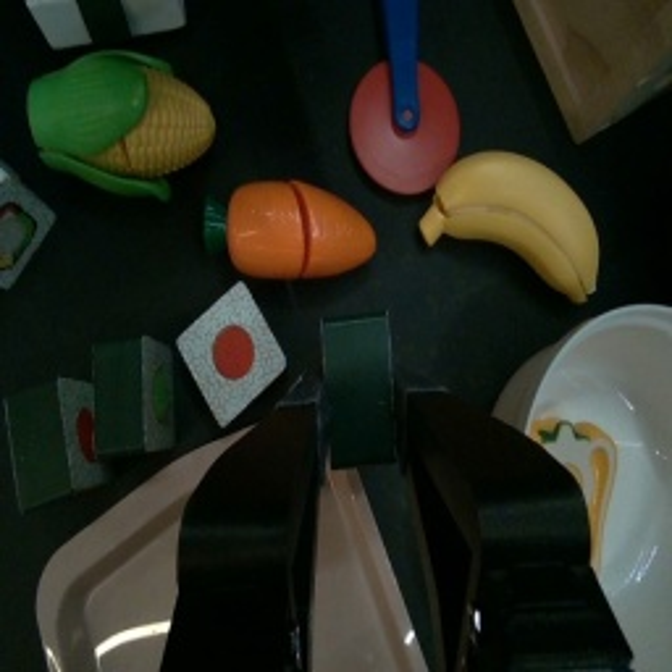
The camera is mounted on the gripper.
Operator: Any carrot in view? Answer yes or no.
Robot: yes
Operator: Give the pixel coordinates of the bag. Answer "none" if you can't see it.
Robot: none
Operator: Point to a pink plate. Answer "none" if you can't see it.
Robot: (108, 584)
